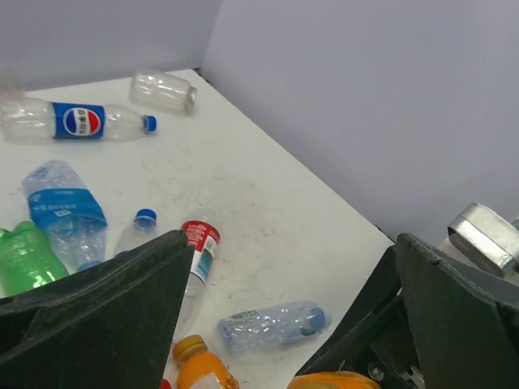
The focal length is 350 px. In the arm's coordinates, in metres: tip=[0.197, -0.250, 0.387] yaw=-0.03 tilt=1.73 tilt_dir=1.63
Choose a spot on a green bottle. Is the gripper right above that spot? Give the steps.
Green bottle: at (19, 255)
Where the gripper would land: below the image
Offset right in the image ≈ -0.190 m
Offset up in the image ≈ 0.146 m
Image right, in the arm's axes = (cos(yaw), sin(yaw)) = (cos(-0.03), sin(-0.03)) = (1.000, -0.030)
Image up, in the arm's axes = (-sin(yaw), cos(yaw)) = (0.030, 1.000)
Move = offset right × image right + offset up × image up = -0.190 × (1.000, -0.030) + 0.146 × (0.030, 1.000) = (-0.186, 0.152) m
Target = tip + move = (0.197, -0.250) + (-0.186, 0.152) = (0.011, -0.098) m
Length of the move = √((-0.186)² + 0.152²) = 0.240 m
Lined up (within 0.02 m)? 0.240 ≥ 0.02, so no
